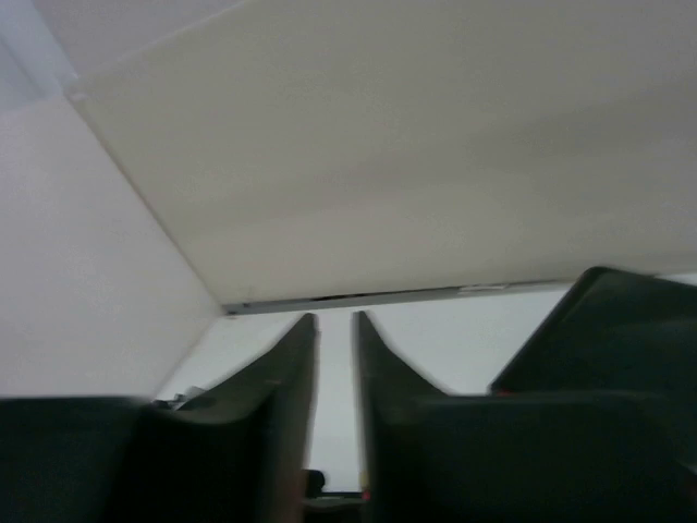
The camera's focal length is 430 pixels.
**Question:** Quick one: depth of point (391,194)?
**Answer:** Approximately 29.3 in.

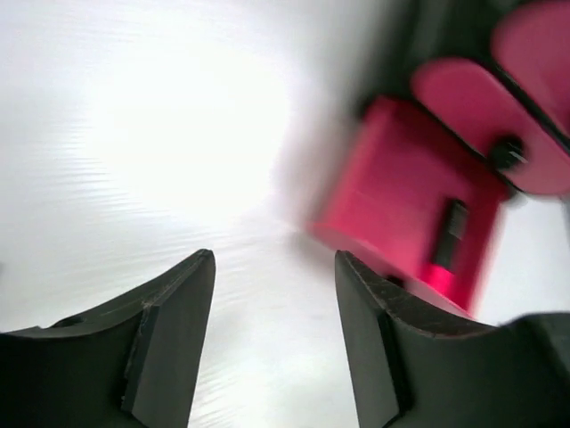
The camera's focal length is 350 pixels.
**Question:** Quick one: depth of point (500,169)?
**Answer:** Approximately 10.9 in.

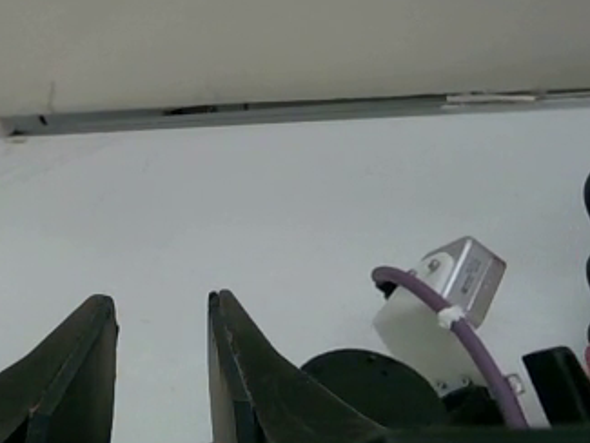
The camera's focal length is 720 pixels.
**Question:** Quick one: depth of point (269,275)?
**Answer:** Approximately 24.0 in.

